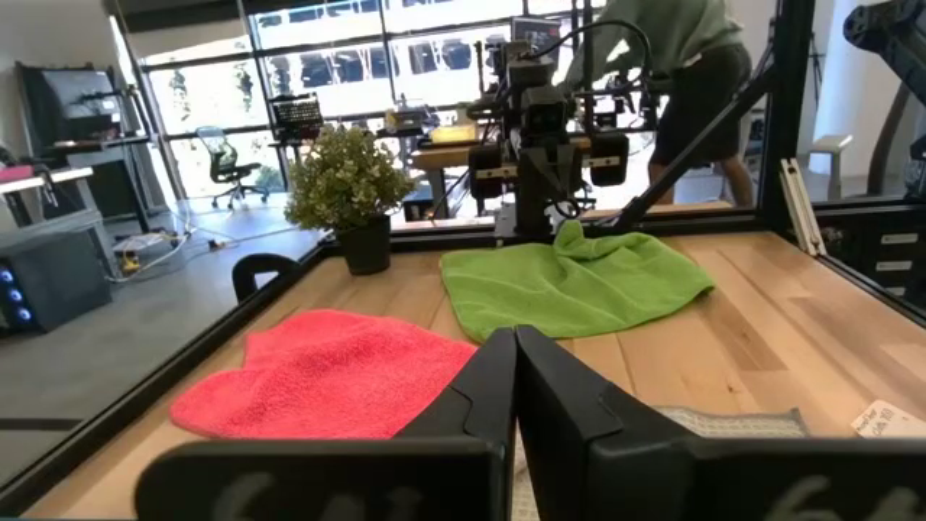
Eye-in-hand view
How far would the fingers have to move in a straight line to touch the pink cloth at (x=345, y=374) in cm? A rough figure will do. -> Roughly 37 cm
